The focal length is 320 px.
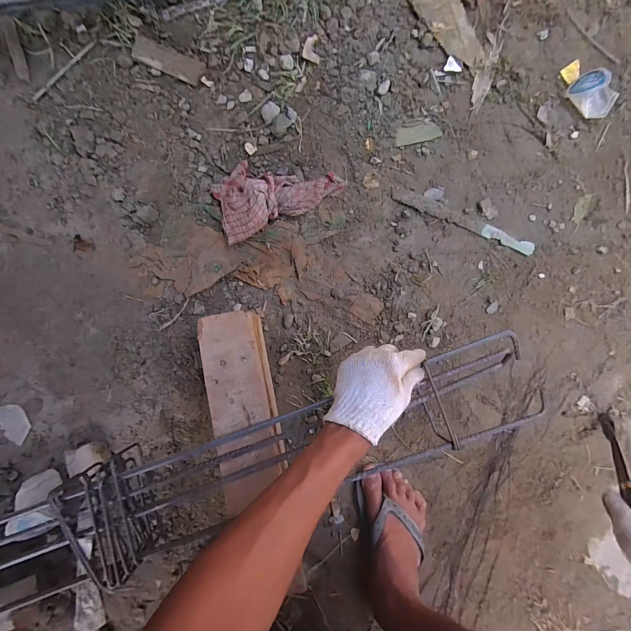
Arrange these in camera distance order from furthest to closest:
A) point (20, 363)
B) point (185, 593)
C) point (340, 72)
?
point (340, 72) > point (20, 363) > point (185, 593)

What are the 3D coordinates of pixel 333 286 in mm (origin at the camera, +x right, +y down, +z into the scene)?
(36, -58, 628)

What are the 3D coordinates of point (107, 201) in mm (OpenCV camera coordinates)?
(-403, -220, 610)

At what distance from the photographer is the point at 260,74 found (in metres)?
0.642

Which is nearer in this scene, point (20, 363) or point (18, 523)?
point (18, 523)

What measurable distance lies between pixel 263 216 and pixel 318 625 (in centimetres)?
73.2

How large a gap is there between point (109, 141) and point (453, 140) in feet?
2.269

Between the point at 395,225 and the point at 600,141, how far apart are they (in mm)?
478

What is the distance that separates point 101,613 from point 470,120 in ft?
3.809

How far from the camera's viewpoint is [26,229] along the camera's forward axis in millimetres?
601

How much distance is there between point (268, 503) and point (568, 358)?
0.634m

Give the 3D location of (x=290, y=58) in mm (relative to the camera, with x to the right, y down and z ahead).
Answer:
(-51, -526, 645)

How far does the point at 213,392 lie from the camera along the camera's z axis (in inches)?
17.48

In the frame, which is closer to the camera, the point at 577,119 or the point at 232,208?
the point at 232,208

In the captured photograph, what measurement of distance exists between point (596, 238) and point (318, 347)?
61.8 cm

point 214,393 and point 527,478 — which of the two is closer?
point 214,393

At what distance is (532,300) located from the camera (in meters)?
0.631

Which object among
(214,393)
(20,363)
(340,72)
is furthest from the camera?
(340,72)

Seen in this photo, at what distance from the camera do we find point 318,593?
56.2 centimetres

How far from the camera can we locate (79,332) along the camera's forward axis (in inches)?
23.37

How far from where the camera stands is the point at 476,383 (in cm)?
60.8

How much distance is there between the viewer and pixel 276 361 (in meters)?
0.605

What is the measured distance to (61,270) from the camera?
599mm
